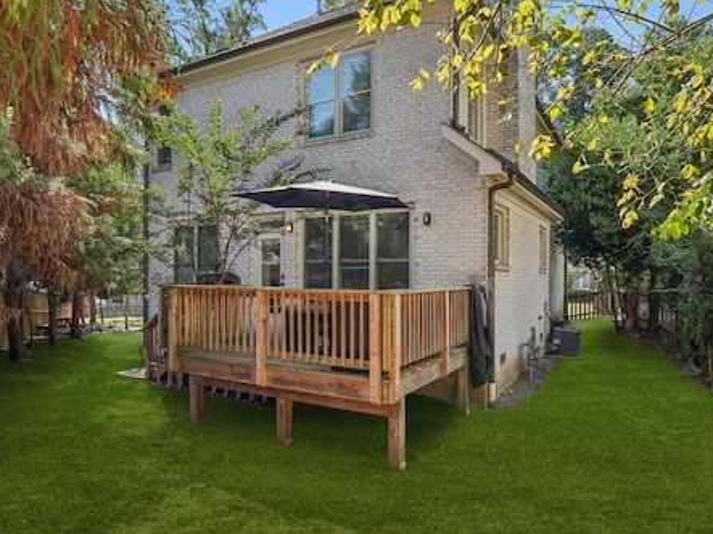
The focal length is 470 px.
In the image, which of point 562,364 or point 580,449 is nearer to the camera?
point 580,449

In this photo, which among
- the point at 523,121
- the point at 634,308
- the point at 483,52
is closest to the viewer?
the point at 483,52

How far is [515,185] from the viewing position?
799 cm

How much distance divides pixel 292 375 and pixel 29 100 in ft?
12.3

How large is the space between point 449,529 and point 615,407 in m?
4.75

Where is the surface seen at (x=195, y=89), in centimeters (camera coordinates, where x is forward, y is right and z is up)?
(1162, -374, 419)

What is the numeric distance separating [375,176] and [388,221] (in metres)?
0.86

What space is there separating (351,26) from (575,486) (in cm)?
802

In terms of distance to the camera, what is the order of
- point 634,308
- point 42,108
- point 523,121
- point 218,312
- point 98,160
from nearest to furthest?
point 42,108 → point 218,312 → point 98,160 → point 523,121 → point 634,308

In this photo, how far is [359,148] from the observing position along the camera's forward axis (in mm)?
8874

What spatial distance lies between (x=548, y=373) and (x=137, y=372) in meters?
8.76

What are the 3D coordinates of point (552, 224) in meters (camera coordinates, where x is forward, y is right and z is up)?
(15.54, 6.70, 1.44)

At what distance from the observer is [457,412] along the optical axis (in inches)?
287

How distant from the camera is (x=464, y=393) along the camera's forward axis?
24.0 feet

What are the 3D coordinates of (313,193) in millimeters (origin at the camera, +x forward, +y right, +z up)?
(6801, -588, 1034)

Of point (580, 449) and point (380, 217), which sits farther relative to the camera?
point (380, 217)

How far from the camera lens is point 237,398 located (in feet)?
26.7

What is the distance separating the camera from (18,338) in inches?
461

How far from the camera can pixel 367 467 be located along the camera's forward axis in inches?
208

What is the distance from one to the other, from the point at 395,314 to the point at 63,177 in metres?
6.08

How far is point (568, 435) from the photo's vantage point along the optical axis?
6.05m

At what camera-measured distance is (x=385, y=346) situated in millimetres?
5307
